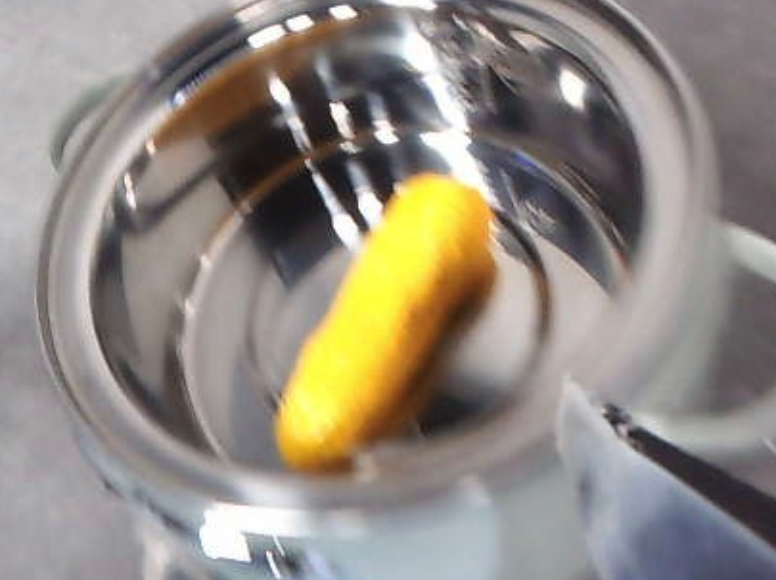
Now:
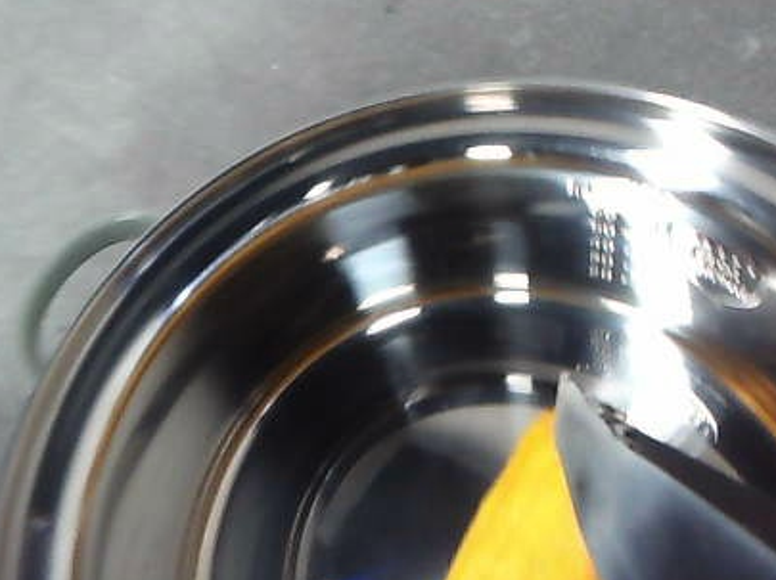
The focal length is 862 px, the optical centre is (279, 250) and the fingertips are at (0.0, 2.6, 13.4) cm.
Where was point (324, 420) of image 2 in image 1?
[280, 221]
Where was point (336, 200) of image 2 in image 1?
[257, 54]
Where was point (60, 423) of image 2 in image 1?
[79, 192]
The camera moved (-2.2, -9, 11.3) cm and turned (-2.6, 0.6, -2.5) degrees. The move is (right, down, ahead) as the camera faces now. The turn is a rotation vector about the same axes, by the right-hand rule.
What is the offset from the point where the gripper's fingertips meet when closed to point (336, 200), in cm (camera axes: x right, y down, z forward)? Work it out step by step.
In image 1: (257, 54)
Lens distortion: small
Without the rotation = (257, 54) rotated by (2.6, -0.6, 2.5) degrees = (257, 11)
Shift in y = 11 - 200 = -189 px
Pixels from centre = 11 - 250 = -239 px
Depth = (focal length * move down - pixels from centre * move ahead) / shift = (862 * (-9) - (-239) * 11.3) / (-189) = (-7758 - (-2700.7)) / (-189) = -5057.3 / (-189) = 26.8 cm
Right of the camera = (x - centre x) * depth / focal length = (336 - 279) * 26.8 / 862 = 1.8 cm
Down from the camera = (y - centre y) * depth / focal length = (200 - 250) * 26.8 / 862 = -1.6 cm
Offset = (right, down, depth) - fingertips = (1.8, -1.6, 26.8) - (0.0, 2.6, 13.4) = (1.8, -4.2, 13.4) cm
Would closing now pinch that exact spot? no
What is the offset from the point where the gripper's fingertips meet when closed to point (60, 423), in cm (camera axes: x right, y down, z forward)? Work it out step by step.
In image 1: (79, 192)
Lens distortion: small
Without the rotation = (79, 192) rotated by (2.6, -0.6, 2.5) degrees = (72, 143)
Shift in y = 143 - 423 = -280 px
Pixels from centre = 143 - 250 = -107 px
Depth = (focal length * move down - pixels from centre * move ahead) / shift = (862 * (-9) - (-107) * 11.3) / (-280) = (-7758 - (-1209.1)) / (-280) = -6548.9 / (-280) = 23.4 cm
Right of the camera = (x - centre x) * depth / focal length = (60 - 279) * 23.4 / 862 = -5.9 cm
Down from the camera = (y - centre y) * depth / focal length = (423 - 250) * 23.4 / 862 = 4.7 cm
Offset = (right, down, depth) - fingertips = (-5.9, 4.7, 23.4) - (0.0, 2.6, 13.4) = (-5.9, 2.1, 10.0) cm
Would closing now pinch that exact spot? no
